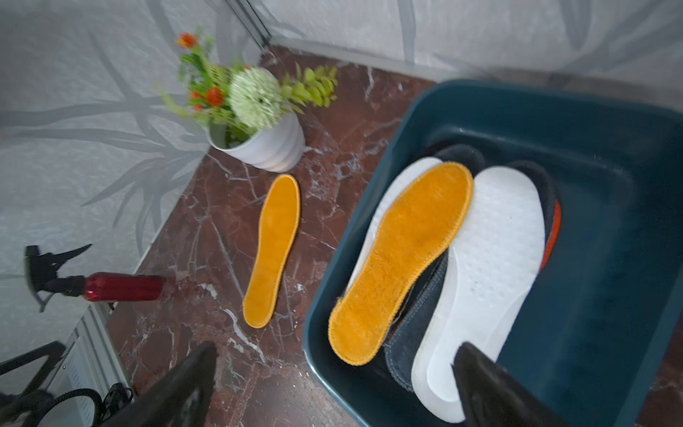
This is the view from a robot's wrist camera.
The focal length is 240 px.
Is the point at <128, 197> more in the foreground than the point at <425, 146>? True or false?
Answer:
false
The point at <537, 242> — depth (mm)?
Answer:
222
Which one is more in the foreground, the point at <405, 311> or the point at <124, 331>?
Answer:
point at <405, 311>
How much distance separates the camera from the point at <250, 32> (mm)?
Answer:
565
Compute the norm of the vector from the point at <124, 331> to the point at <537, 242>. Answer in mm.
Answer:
716
